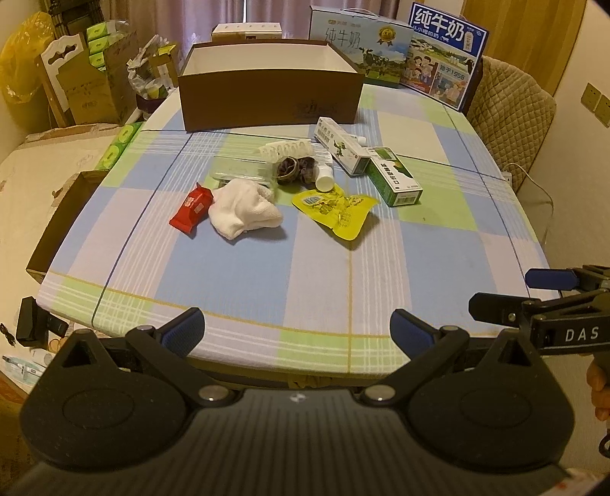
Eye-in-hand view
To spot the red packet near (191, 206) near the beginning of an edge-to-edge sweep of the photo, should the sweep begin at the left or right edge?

left

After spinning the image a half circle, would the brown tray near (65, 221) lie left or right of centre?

right

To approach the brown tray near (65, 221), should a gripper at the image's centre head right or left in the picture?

left

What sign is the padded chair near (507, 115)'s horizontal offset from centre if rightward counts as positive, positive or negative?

positive

